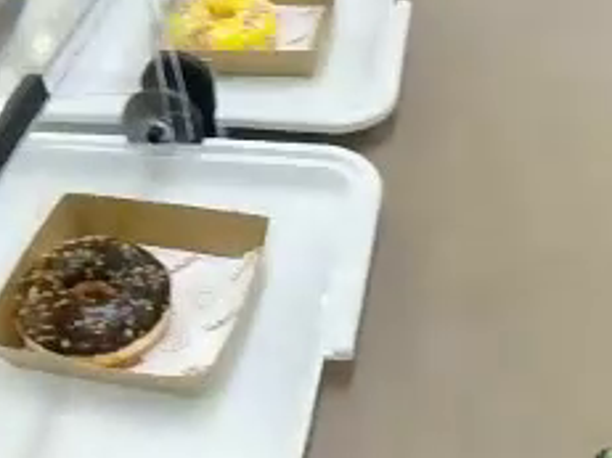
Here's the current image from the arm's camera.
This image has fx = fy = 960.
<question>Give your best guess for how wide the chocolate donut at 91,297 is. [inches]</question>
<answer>3.7 in</answer>
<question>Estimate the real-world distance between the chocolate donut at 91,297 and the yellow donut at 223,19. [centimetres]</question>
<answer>31.3 cm</answer>
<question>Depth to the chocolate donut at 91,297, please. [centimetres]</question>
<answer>55.5 cm</answer>
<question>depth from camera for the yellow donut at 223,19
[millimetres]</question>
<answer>776 mm</answer>
